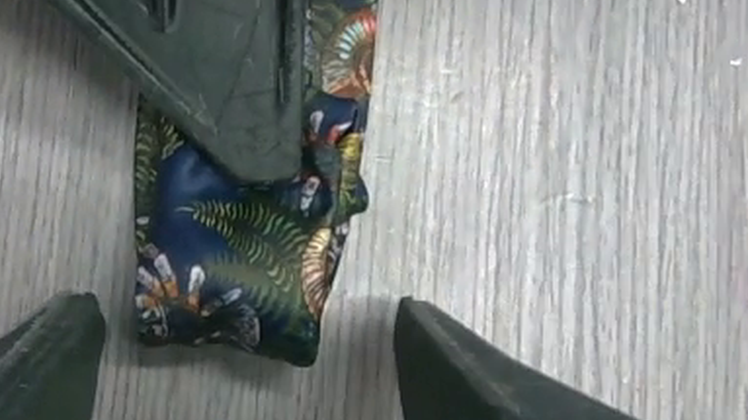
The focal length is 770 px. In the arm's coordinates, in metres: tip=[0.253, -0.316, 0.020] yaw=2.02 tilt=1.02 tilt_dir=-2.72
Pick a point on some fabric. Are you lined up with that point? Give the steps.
Fabric: pixel (237, 266)
Spot straight below the gripper: (246, 316)
Error right in the picture ~ -0.002 m
Error up in the picture ~ 0.009 m
Picture right, in the arm's axes = (cos(yaw), sin(yaw)) = (cos(2.02), sin(2.02)) = (-0.434, 0.901)
Picture up, in the arm's axes = (-sin(yaw), cos(yaw)) = (-0.901, -0.434)
Move = error right * picture right + error up * picture up = -0.002 * (-0.434, 0.901) + 0.009 * (-0.901, -0.434) = (-0.007, -0.006) m
New position = tip + move = (0.253, -0.316) + (-0.007, -0.006) = (0.246, -0.322) m
Distance to move = sqrt((-0.007)**2 + (-0.006)**2) = 0.009 m
Lined up (within 0.02 m)? 0.009 < 0.02, so yes
